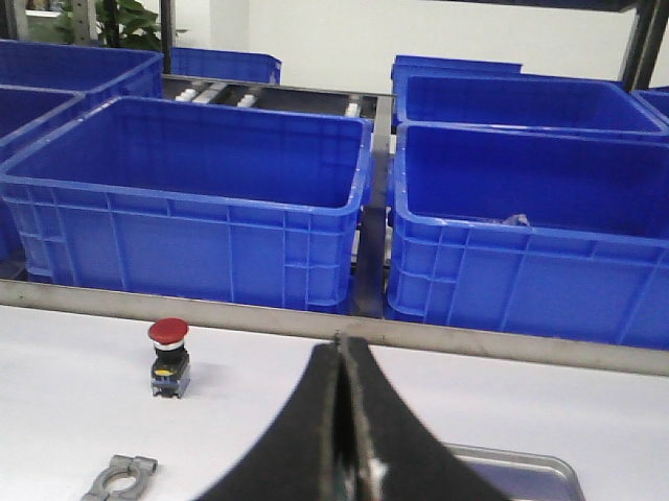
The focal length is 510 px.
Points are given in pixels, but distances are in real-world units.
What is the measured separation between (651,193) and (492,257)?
1.322 feet

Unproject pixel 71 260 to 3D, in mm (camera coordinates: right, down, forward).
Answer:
(-318, 27, 637)

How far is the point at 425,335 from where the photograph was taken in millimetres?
624

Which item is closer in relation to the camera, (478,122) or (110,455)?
(110,455)

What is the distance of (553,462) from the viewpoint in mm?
471

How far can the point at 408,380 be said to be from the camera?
0.577 meters

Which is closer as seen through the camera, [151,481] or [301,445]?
[301,445]

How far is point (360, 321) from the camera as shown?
2.051ft

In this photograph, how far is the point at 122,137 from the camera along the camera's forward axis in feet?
2.778

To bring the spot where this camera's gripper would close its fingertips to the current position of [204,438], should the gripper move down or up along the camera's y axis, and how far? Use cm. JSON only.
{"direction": "down", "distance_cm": 15.5}

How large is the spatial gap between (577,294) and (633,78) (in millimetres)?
1772

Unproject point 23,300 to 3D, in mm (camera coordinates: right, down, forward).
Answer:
(-396, 79, 668)

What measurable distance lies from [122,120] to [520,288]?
2.150 feet

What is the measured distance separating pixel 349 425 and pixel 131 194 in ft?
1.775

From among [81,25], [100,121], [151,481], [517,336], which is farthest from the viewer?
[81,25]

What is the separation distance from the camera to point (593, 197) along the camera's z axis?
2.716 ft

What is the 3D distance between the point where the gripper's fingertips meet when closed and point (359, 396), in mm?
29

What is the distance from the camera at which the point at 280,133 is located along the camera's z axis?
0.833 metres

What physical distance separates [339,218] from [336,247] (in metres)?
0.042

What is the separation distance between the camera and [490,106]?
1.067 metres

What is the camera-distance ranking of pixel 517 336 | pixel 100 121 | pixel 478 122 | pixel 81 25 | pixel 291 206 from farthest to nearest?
1. pixel 81 25
2. pixel 478 122
3. pixel 100 121
4. pixel 517 336
5. pixel 291 206

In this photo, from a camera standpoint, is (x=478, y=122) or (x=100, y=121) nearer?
(x=100, y=121)

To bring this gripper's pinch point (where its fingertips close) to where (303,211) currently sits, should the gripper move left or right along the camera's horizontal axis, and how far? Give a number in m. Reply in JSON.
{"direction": "left", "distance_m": 0.033}

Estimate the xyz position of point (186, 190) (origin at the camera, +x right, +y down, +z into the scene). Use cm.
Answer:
(-25.3, -8.5, 90.3)

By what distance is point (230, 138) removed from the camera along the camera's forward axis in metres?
0.848

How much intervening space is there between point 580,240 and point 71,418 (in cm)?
53.8

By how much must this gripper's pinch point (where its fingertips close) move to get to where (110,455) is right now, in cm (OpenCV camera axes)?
(-19.8, 16.0, 34.3)
